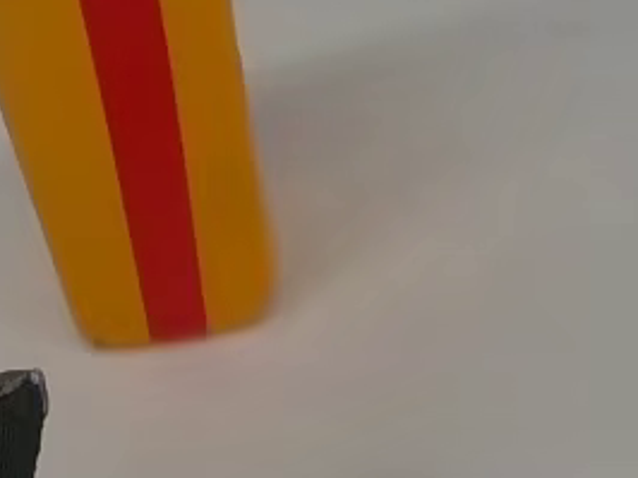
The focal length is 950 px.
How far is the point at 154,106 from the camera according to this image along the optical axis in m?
0.157

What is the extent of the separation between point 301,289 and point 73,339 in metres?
0.050

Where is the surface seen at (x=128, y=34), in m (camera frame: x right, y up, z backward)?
(-0.030, 0.032, -0.150)

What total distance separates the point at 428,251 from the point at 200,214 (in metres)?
0.062

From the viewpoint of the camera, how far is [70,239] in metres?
0.169

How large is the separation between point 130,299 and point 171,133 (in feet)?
0.119

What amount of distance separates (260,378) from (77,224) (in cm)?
4.8

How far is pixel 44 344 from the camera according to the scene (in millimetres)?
198

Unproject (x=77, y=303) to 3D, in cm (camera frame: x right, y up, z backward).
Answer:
(-4.6, -1.2, -17.9)

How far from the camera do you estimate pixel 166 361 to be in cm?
19.3

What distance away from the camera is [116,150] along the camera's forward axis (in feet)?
0.523

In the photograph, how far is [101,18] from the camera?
0.485 feet

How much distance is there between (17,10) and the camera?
0.479 ft

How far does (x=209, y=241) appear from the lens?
6.89 inches

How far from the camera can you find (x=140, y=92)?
6.10 inches

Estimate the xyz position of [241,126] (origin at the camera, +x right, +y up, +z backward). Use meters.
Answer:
(-0.014, 0.019, -0.166)
